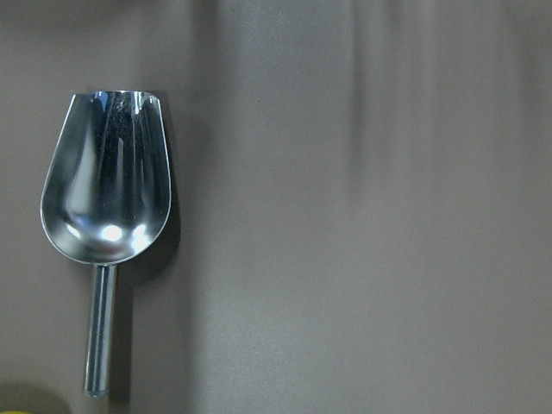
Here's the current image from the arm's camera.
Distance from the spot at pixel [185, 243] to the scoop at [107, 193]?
Roughly 7.6 centimetres in a straight line.
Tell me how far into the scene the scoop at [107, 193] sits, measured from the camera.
Estimated at 31.9 centimetres.
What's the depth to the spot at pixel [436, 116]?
About 35.4 centimetres.
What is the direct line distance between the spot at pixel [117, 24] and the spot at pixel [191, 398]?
About 33.1 centimetres apart.
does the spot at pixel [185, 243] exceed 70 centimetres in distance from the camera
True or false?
false
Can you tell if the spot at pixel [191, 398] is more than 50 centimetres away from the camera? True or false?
false
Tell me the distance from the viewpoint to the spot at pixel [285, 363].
35.2 centimetres from the camera.
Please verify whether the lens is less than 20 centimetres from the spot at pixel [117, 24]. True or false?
false
